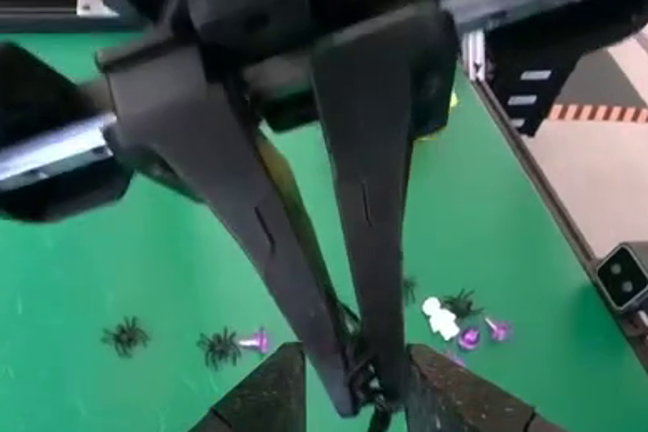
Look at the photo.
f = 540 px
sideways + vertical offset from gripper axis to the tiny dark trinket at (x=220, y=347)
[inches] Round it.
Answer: 3 in left, 5 in down
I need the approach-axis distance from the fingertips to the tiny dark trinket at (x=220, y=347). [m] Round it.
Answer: About 0.26 m
